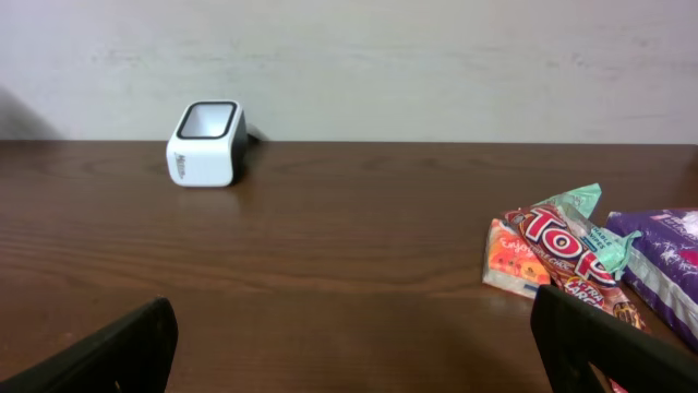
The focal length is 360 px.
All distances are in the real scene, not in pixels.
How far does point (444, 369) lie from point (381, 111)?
41.3 centimetres

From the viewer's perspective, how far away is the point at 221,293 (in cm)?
32.5

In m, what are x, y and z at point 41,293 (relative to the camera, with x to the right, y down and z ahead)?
(-0.282, 0.091, 0.326)

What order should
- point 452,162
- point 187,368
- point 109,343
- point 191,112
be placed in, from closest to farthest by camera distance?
point 109,343 → point 187,368 → point 191,112 → point 452,162

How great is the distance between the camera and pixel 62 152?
0.596m

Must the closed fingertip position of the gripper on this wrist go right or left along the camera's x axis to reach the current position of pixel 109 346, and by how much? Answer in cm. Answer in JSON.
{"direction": "left", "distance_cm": 4.8}

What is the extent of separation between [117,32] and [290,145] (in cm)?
30.8

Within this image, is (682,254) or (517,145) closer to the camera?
(682,254)

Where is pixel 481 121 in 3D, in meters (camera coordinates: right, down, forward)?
(0.222, -0.120, 0.579)

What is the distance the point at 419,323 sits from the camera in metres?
0.295

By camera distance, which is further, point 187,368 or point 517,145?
point 517,145

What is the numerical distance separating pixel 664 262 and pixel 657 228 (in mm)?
35

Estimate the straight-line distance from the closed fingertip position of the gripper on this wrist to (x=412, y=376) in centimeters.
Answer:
19.4

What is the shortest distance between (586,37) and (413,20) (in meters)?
0.252

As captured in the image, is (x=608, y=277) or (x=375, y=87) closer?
(x=608, y=277)

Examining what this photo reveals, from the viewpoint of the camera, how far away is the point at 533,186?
1.590 ft

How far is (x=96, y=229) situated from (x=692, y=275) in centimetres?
57.4

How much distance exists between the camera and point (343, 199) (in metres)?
0.460

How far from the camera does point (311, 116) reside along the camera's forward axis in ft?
1.917

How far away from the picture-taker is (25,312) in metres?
0.307

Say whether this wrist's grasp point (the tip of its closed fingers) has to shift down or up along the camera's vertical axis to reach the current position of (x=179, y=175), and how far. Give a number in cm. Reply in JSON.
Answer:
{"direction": "up", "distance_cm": 6.1}

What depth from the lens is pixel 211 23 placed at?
0.515 meters

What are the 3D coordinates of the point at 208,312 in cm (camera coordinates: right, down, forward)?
(-11.9, 10.2, 30.6)

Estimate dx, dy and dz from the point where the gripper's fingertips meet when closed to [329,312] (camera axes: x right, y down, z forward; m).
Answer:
(-0.014, 0.067, 0.211)

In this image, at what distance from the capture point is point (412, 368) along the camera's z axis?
0.855 ft

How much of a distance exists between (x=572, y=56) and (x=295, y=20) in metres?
0.413

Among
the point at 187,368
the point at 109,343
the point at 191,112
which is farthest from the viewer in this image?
the point at 191,112
